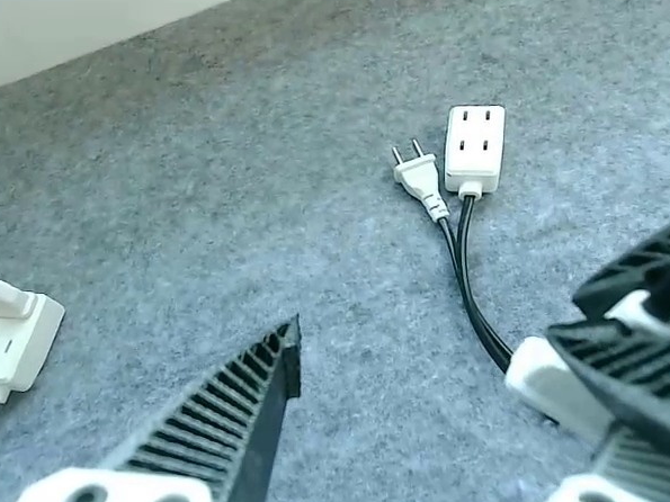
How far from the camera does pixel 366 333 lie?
249mm

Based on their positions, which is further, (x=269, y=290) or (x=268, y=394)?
(x=269, y=290)

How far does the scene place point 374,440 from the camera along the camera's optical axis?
22.3 centimetres

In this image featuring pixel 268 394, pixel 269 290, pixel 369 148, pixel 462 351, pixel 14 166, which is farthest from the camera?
pixel 14 166

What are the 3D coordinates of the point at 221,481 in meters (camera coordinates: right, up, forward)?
(-0.018, -0.037, 0.082)

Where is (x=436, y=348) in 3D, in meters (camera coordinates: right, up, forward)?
(0.048, -0.046, 0.240)

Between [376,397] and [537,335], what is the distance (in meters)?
0.079

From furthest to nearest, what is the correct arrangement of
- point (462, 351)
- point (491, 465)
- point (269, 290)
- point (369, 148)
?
point (369, 148), point (269, 290), point (462, 351), point (491, 465)

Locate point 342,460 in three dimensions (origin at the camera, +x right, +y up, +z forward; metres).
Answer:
(0.003, -0.091, 0.221)

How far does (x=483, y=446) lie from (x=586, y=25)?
0.279m

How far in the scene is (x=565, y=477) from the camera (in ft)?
0.672

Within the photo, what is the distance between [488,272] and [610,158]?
98mm

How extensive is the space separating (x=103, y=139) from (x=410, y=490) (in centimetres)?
30.2

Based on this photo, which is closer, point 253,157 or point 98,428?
point 98,428

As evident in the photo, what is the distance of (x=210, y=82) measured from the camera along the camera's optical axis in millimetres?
371

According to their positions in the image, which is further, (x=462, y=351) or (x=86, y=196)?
(x=86, y=196)

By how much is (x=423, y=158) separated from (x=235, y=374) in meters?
0.214

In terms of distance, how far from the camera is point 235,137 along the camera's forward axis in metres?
0.336

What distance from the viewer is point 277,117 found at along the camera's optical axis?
340 millimetres

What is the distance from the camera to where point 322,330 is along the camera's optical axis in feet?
0.833

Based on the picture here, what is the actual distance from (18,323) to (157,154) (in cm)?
13.6

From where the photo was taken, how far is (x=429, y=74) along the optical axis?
0.338 metres

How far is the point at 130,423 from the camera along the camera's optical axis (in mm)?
245
